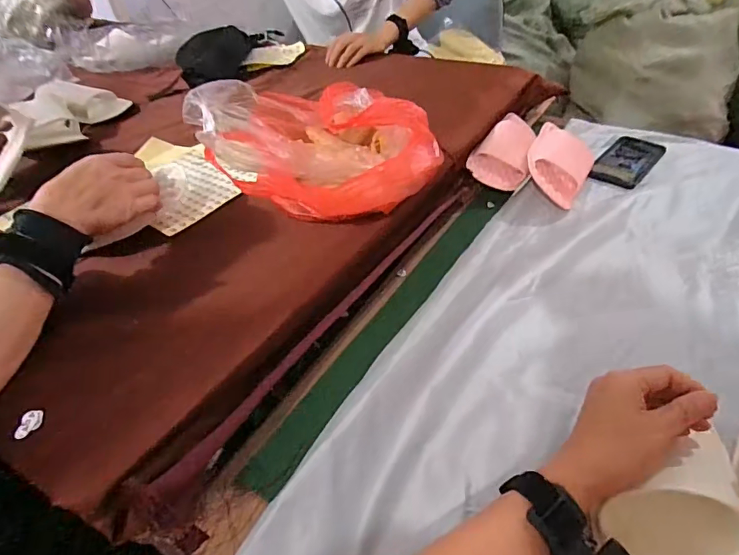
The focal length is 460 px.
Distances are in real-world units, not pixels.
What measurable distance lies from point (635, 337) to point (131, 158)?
61.1cm

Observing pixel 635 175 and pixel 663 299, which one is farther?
pixel 635 175

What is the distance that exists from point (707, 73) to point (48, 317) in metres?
1.925

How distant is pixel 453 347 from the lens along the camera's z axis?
19.79 inches

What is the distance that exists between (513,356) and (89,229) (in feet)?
1.528

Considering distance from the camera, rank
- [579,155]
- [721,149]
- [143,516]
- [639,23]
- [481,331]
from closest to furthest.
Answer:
1. [143,516]
2. [481,331]
3. [579,155]
4. [721,149]
5. [639,23]

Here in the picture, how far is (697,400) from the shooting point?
1.160 feet

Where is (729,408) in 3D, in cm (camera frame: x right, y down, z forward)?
(36.0, 13.1, 45.6)

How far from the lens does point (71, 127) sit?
2.604ft

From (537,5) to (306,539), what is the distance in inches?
110.02

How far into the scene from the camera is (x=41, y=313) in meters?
0.435

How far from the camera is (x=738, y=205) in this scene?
67.9cm

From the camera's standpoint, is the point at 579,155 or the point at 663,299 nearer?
the point at 663,299

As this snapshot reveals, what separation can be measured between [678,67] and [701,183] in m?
1.061

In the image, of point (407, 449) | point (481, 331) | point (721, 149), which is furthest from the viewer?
point (721, 149)

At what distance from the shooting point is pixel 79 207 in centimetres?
45.8

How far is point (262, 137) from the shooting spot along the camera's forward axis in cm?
50.7

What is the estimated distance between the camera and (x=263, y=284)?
479mm

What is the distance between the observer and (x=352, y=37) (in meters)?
1.031

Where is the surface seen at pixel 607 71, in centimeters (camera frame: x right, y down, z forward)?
(85.0, -73.6, 163.0)

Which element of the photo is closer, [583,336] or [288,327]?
[288,327]

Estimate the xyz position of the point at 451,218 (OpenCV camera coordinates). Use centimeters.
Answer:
(12.9, -9.2, 71.5)

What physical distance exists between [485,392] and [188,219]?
407mm
